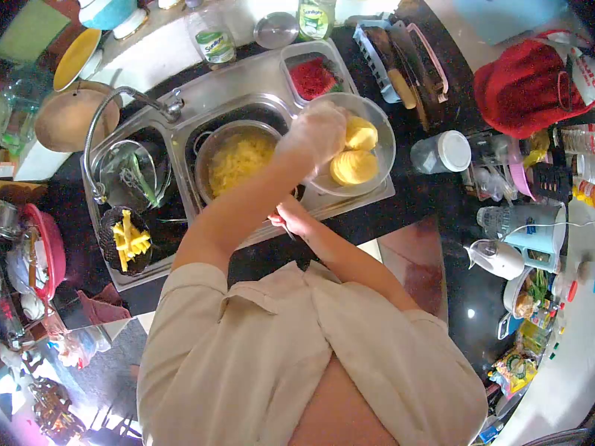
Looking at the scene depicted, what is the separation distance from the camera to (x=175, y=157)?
0.53m

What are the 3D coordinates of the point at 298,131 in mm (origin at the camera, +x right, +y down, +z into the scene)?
(2, -147, 346)

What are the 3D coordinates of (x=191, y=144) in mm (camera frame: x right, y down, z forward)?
(-289, -214, 550)

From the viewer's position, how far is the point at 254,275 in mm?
513

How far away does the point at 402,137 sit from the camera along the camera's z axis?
53.4 cm

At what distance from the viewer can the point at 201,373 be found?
5.95 inches

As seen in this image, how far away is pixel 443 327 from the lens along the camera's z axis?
264 mm

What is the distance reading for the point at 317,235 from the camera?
475 mm

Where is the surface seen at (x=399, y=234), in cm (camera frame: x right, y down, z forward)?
(55.2, 6.1, 115.6)

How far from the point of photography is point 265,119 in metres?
0.55

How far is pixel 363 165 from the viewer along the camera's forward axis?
1.315 ft

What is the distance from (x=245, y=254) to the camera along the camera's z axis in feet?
1.68
